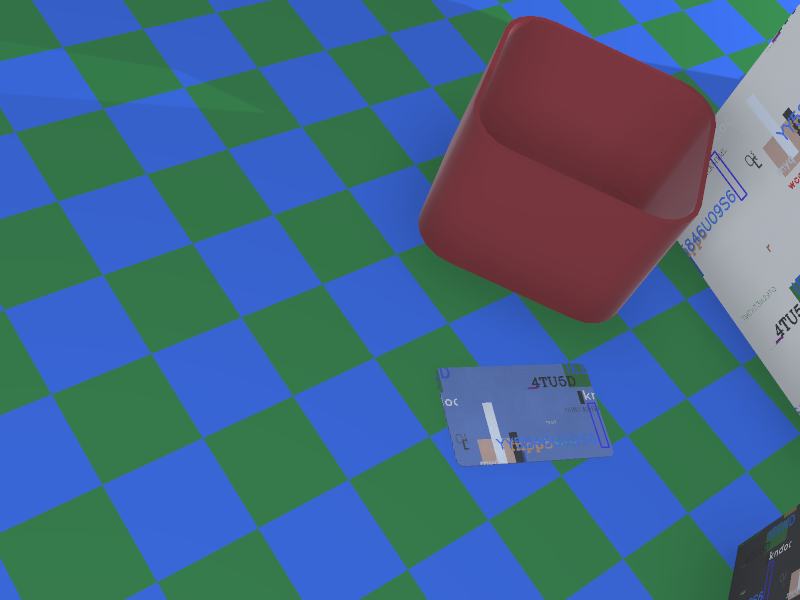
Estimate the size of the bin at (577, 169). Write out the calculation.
True size ≈ 14.3 cm
Edges: (519, 294), (630, 57)
Size in pixels = sqrt((630 - 519)^2 + (294 - 57)^2) = 262 px
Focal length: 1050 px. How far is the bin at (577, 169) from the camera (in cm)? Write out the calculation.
Depth = focal length * true size / size in pixels = 1050 * 14.3 / 262 = 57.3 cm
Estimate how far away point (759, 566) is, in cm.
48.5
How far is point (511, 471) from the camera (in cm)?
50.5
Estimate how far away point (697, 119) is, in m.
0.572
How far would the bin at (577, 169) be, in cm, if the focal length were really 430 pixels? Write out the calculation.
Depth = focal length * true size / size in pixels = 430 * 14.3 / 262 = 23.5 cm
